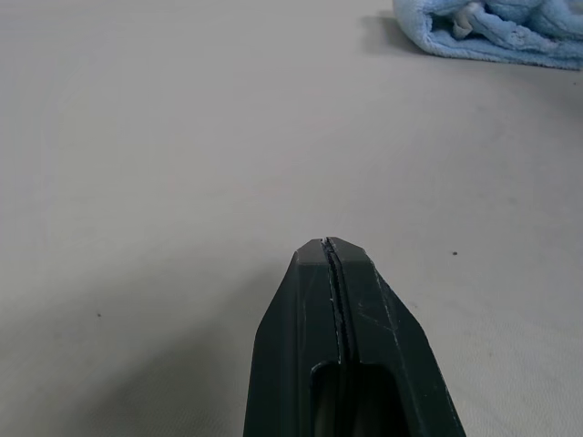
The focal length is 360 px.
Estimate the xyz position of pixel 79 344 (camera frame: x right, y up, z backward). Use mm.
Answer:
(-65, -39, -110)

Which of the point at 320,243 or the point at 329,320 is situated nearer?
the point at 329,320

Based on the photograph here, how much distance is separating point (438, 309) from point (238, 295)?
7.0 cm

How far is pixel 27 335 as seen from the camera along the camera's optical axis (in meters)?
0.111

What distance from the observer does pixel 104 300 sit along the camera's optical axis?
0.120m

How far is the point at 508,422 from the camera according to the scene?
103mm

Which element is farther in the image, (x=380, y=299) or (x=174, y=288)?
(x=174, y=288)

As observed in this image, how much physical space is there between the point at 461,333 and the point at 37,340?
137mm

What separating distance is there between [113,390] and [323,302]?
72 millimetres

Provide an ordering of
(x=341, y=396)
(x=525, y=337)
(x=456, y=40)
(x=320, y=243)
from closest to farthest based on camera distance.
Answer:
(x=341, y=396) < (x=320, y=243) < (x=525, y=337) < (x=456, y=40)

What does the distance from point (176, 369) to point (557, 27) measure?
38.2cm

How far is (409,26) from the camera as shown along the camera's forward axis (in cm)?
31.4

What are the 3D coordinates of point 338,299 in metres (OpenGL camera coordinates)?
(0.009, -0.015, -0.069)

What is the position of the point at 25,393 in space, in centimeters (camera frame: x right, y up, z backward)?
(-7.4, -4.9, -9.9)

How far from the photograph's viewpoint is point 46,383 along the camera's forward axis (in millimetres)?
101

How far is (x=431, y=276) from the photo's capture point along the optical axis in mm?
136

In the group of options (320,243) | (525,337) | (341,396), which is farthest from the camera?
(525,337)

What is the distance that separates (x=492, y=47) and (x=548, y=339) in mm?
285

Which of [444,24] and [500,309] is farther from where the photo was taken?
[444,24]

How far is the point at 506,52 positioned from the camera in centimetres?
31.4

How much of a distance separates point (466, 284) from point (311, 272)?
0.088 metres

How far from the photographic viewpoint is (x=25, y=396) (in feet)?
0.323

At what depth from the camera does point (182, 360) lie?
0.344 feet
